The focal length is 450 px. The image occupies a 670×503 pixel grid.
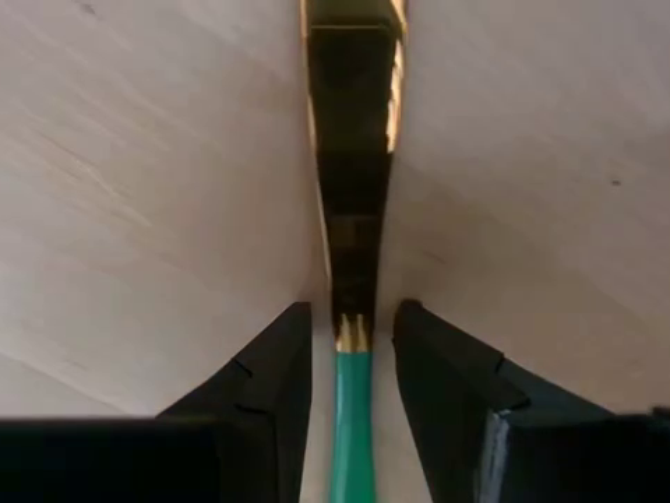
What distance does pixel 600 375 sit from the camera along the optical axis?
0.114 m

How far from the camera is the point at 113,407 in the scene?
11.2 centimetres

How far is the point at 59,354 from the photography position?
0.107 m

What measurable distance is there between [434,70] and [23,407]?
12.6cm

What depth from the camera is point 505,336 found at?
11.0 cm

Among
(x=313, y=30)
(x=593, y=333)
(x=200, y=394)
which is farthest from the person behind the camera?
(x=593, y=333)

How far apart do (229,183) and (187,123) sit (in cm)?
1.5

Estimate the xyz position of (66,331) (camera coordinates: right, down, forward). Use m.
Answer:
(-0.064, 0.019, 0.105)

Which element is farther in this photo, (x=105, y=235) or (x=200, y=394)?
(x=105, y=235)

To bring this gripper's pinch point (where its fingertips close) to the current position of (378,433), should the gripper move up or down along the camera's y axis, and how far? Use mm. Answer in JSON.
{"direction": "down", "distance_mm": 28}

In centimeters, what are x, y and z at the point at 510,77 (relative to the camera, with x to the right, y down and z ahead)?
(3.4, -3.4, 9.1)

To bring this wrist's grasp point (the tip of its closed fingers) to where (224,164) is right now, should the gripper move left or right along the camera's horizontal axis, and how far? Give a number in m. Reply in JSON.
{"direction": "left", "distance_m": 0.028}

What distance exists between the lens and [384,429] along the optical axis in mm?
117

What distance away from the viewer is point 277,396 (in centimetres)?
6.3

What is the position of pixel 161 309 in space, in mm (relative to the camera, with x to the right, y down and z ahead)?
(-41, 14, 104)

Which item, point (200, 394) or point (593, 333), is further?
point (593, 333)

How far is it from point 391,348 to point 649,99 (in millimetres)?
74

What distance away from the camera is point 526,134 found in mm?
95

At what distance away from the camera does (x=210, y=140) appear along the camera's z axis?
9.2 centimetres

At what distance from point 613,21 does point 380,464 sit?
0.112m

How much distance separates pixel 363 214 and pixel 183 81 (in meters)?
0.045

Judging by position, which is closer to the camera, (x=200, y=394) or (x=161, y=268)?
(x=200, y=394)

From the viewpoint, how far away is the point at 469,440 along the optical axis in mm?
68

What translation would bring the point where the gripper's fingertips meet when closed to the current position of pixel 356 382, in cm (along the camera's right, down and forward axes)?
(0.1, 1.3, 0.0)

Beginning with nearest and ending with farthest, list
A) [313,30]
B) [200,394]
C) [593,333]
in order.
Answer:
[200,394] < [313,30] < [593,333]

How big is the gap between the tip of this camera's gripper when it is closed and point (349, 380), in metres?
0.013

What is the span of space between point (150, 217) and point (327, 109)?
0.146ft
